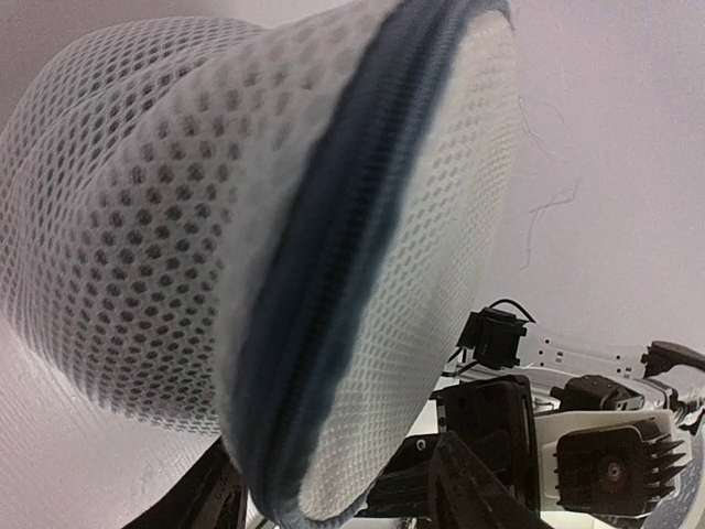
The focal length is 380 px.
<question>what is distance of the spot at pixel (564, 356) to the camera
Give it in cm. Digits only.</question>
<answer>44.9</answer>
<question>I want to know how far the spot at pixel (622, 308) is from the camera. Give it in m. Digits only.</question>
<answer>0.599</answer>
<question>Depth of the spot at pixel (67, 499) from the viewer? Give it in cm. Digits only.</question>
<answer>12.7</answer>
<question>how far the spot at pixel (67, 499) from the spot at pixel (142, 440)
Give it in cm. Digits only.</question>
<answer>5.7</answer>
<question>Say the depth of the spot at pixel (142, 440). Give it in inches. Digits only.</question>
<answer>6.7</answer>
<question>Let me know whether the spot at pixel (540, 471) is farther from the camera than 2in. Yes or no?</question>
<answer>Yes</answer>
